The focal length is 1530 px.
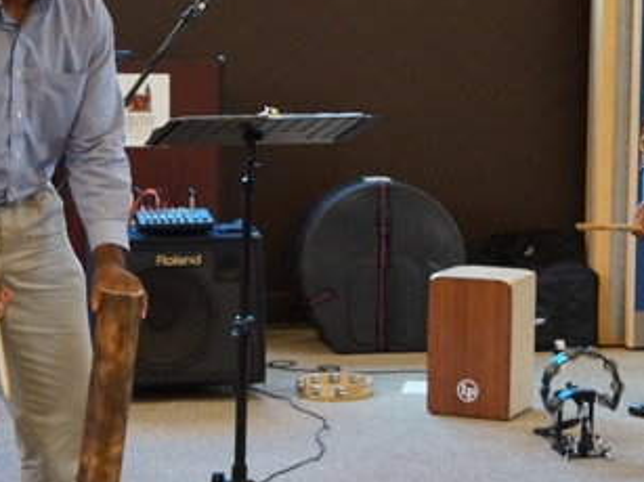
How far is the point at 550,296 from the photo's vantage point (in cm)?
669

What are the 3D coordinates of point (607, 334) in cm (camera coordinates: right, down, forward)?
(128, 42, 682)

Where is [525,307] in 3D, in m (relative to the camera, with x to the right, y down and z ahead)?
(0.74, 0.24, 5.56)

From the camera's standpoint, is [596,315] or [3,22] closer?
[3,22]

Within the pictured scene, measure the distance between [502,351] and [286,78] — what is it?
2166 millimetres

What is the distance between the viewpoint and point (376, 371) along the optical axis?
20.5 ft

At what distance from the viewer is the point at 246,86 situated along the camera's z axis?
23.1ft

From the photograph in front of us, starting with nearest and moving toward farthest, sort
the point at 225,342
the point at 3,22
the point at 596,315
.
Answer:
the point at 3,22, the point at 225,342, the point at 596,315

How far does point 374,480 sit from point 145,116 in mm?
2423

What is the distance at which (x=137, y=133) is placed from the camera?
652cm

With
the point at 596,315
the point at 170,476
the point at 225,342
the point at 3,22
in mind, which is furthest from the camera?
the point at 596,315

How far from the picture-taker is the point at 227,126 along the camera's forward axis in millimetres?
3788

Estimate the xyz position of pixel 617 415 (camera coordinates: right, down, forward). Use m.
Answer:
(1.06, 0.63, 5.49)

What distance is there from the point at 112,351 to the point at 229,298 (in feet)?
10.1

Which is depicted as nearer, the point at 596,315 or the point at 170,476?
the point at 170,476

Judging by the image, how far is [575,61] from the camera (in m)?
7.16

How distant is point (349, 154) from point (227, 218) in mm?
728

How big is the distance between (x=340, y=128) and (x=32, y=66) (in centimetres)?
95

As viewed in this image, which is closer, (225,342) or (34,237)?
(34,237)

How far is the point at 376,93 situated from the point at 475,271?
67.1 inches

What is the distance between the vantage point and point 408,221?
6576 millimetres

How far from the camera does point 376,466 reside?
191 inches

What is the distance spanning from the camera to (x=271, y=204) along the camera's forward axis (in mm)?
7131
